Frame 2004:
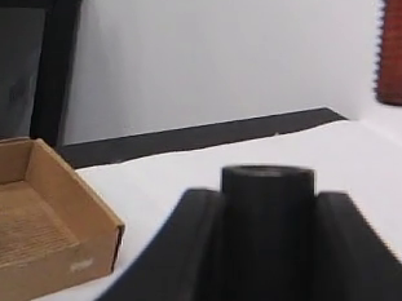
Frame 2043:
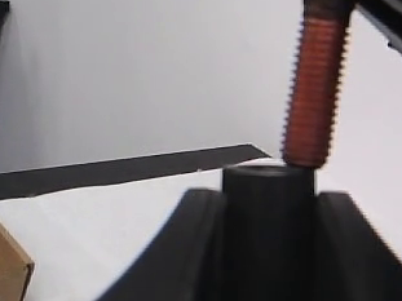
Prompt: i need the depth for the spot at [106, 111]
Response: Approx. 1208 mm

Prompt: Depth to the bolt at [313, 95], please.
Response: Approx. 108 mm

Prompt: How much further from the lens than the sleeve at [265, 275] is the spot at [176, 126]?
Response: Approx. 961 mm

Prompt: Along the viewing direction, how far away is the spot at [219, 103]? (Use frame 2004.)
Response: Approx. 1135 mm

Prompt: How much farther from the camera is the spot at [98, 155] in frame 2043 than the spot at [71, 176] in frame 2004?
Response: 692 mm

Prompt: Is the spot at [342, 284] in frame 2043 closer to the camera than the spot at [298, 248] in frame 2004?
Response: Yes

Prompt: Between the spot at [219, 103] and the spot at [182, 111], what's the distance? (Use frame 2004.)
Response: Approx. 111 mm

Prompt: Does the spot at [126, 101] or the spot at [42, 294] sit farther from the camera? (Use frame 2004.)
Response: The spot at [126, 101]

